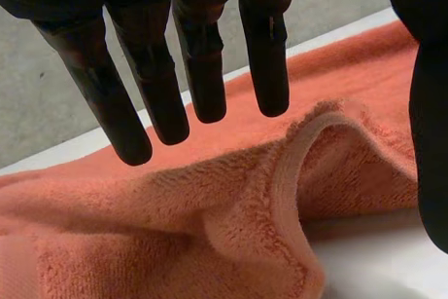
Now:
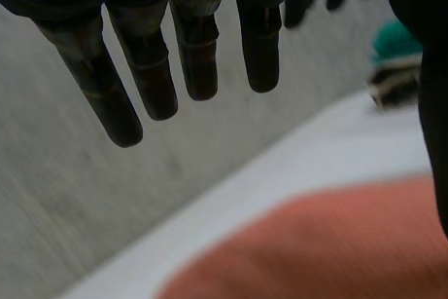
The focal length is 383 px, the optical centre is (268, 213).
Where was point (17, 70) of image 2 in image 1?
out of view
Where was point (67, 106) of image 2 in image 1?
out of view
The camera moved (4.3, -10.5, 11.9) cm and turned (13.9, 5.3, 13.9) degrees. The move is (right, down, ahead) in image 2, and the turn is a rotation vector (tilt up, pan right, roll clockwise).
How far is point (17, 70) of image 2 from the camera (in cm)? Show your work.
Match in image 1: out of view, so can't triangulate
Depth by eye ~ 51.1 cm
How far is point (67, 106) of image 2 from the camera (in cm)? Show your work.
Match in image 1: out of view, so can't triangulate
Depth by eye ~ 54.8 cm
